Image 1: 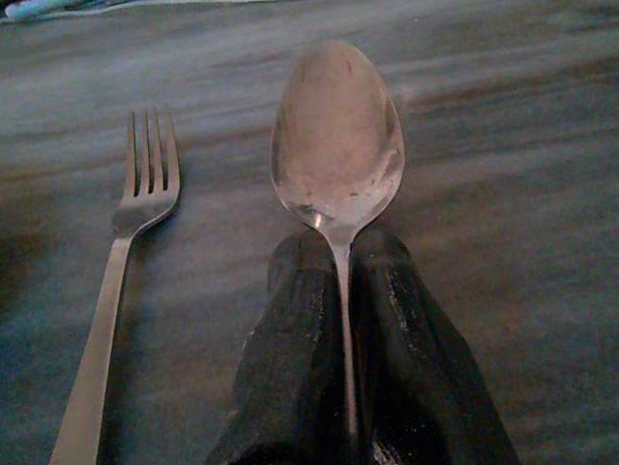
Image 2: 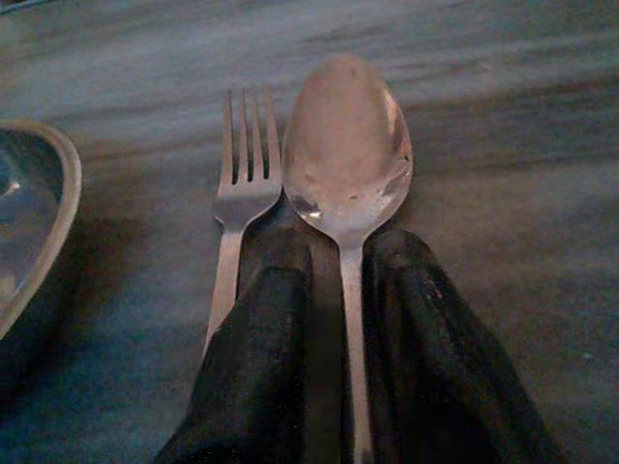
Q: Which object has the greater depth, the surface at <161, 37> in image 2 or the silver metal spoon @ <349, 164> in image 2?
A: The surface at <161, 37> in image 2.
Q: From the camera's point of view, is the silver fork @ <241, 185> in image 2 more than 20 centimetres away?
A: no
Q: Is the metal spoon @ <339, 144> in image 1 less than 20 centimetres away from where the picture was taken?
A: yes
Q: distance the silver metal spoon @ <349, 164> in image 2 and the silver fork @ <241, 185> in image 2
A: Estimated: 3.5 centimetres.
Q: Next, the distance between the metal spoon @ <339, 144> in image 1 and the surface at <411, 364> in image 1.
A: Roughly 7.9 centimetres in a straight line.
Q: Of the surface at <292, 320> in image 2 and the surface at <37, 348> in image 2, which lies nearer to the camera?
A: Pretty sure it's the surface at <292, 320> in image 2.
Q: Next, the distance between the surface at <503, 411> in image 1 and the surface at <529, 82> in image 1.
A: It comes to 13.4 centimetres.
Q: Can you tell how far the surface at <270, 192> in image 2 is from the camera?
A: 12.1 centimetres.
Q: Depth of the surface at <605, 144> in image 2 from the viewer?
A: Looks like 11.6 centimetres.
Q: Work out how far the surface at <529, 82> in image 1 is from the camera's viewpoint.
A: Maybe 16.0 centimetres.
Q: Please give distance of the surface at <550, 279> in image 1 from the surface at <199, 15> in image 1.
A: Somewhere around 27.8 centimetres.
